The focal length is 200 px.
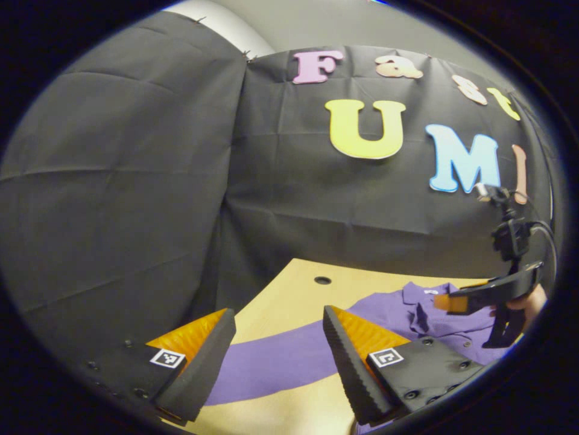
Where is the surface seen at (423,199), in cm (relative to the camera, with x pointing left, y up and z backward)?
(-54.4, 8.5, -64.1)

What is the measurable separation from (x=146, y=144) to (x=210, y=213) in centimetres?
49.3

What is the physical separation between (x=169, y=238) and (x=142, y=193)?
0.783 ft

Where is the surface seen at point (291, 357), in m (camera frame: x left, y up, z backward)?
(-0.008, -0.277, -0.253)

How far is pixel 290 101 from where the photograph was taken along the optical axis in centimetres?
84.9

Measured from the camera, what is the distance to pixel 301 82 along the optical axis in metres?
0.832

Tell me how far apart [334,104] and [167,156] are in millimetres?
802

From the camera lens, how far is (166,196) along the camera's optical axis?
0.639 m

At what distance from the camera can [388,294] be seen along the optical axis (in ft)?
1.556

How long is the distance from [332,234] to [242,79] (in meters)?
1.189

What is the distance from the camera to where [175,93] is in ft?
1.800

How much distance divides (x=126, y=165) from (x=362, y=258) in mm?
985

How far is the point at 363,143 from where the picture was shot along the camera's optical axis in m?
0.736

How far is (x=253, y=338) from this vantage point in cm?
29.7

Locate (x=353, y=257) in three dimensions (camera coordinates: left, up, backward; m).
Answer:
(-0.270, -0.190, -0.766)

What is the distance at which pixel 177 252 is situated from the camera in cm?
70.7

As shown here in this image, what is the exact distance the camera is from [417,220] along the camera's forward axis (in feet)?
2.149

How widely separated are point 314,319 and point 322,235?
18.64 inches

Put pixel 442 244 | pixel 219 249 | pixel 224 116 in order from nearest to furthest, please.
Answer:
1. pixel 442 244
2. pixel 224 116
3. pixel 219 249

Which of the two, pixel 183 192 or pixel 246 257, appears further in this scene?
pixel 246 257

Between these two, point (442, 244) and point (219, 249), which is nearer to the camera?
point (442, 244)

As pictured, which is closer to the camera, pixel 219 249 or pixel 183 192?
pixel 183 192

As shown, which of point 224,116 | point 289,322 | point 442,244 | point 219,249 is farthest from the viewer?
point 219,249
